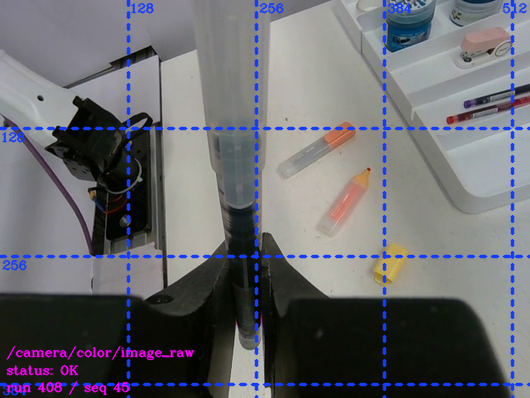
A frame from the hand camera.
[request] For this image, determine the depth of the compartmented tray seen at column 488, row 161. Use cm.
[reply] 38.4
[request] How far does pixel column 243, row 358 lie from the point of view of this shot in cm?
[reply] 35.7
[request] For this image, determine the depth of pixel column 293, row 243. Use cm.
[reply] 40.3
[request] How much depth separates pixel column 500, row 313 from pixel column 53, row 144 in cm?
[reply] 6.1
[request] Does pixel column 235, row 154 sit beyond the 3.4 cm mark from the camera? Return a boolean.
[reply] True
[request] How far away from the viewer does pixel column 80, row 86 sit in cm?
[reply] 68.2
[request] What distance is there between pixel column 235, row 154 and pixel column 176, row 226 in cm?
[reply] 41.7
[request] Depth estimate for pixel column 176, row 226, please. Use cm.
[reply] 45.9
